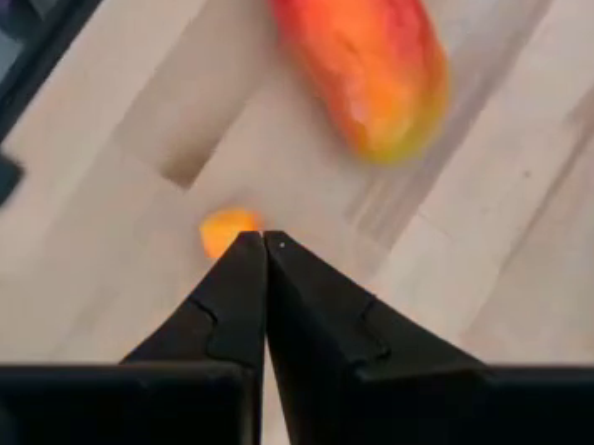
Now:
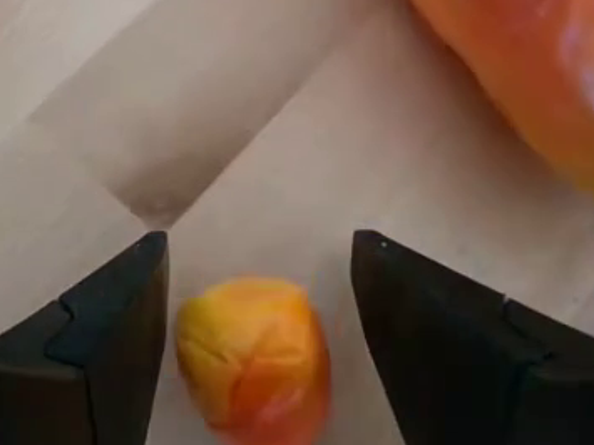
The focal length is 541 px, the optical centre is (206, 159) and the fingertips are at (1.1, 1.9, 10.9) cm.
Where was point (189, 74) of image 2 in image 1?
[188, 103]
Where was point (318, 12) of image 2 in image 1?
[251, 61]
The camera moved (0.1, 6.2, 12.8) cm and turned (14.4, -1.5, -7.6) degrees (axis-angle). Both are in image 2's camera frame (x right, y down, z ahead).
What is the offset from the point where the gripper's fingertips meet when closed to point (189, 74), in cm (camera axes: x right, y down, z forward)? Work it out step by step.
Same point in image 1: (188, 103)
Lens distortion: small
Corrected for the turn = (188, 103) rotated by (-14.4, 1.5, 7.6) degrees = (201, 238)
Parallax in y = 238 - 74 = 164 px
Pixels from centre = 238 - 159 = 79 px
Depth = (focal length * move down - pixels from centre * move ahead) / parallax = (541 * 6.2 - 79 * 12.8) / 164 = (3354.2 - 1011.2) / 164 = 2343 / 164 = 14.3 cm
Right of the camera = (x - centre x) * depth / focal length = (189 - 206) * 14.3 / 541 = -0.4 cm
Down from the camera = (y - centre y) * depth / focal length = (74 - 159) * 14.3 / 541 = -2.2 cm
From the fingertips = (right, down, depth) - fingertips = (-0.4, -2.2, 14.3) - (1.1, 1.9, 10.9) = (-1.5, -4.1, 3.4) cm
Is that point where the fingertips would close? no
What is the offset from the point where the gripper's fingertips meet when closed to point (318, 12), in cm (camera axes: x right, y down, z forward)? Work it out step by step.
Same point in image 1: (251, 61)
Lens distortion: small
Corrected for the turn = (251, 61) rotated by (-14.4, 1.5, 7.6) degrees = (268, 205)
Parallax in y = 205 - 12 = 193 px
Pixels from centre = 205 - 159 = 46 px
Depth = (focal length * move down - pixels from centre * move ahead) / parallax = (541 * 6.2 - 46 * 12.8) / 193 = (3354.2 - 588.8) / 193 = 2765.4 / 193 = 14.3 cm
Right of the camera = (x - centre x) * depth / focal length = (318 - 206) * 14.3 / 541 = 3.0 cm
Down from the camera = (y - centre y) * depth / focal length = (12 - 159) * 14.3 / 541 = -3.9 cm
From the fingertips = (right, down, depth) - fingertips = (3.0, -3.9, 14.3) - (1.1, 1.9, 10.9) = (1.9, -5.8, 3.4) cm
Is that point where the fingertips would close? no
